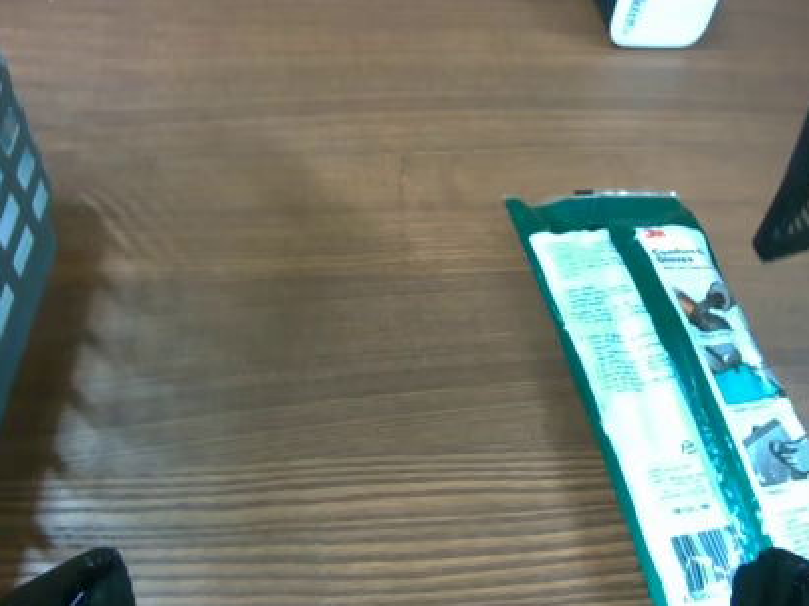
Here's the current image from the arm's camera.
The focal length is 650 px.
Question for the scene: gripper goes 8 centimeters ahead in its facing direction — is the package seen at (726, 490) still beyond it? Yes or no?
yes
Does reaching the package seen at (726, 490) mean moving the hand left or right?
right
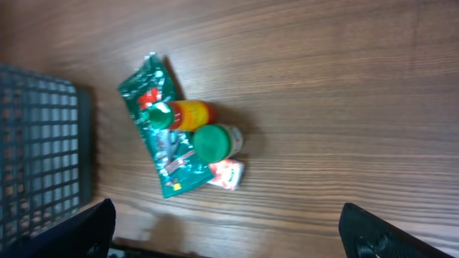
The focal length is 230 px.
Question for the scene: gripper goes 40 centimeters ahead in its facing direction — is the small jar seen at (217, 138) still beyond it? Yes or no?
no
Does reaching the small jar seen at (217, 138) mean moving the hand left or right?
left
